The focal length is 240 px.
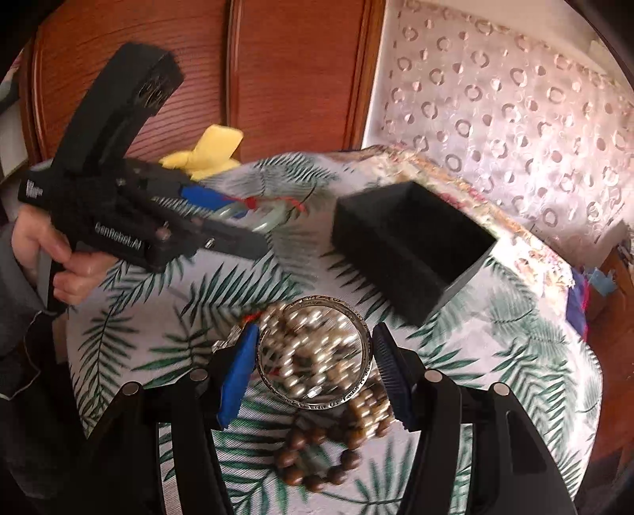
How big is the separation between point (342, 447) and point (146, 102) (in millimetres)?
249

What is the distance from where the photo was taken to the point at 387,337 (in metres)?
0.10

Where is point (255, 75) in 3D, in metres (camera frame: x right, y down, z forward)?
(-0.222, -0.711, 0.676)

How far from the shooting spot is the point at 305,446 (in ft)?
0.41

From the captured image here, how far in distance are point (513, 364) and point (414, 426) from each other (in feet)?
0.64

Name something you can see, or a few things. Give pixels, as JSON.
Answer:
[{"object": "silver bangle", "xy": [317, 400]}]

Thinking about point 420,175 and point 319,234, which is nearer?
point 319,234

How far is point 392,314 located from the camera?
0.20 m

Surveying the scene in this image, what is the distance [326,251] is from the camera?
252 mm

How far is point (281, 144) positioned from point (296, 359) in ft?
3.42

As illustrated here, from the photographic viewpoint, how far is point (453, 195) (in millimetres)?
1046

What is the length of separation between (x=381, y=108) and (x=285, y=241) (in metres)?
2.23

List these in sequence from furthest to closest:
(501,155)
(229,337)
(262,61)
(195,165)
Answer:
(501,155) → (262,61) → (195,165) → (229,337)

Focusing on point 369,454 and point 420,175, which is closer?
point 369,454

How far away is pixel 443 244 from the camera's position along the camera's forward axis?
0.838ft

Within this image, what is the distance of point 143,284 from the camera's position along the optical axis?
0.20 metres

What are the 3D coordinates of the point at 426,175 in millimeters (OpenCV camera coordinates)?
(588, -486, 1132)

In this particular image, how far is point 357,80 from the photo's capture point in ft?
3.23
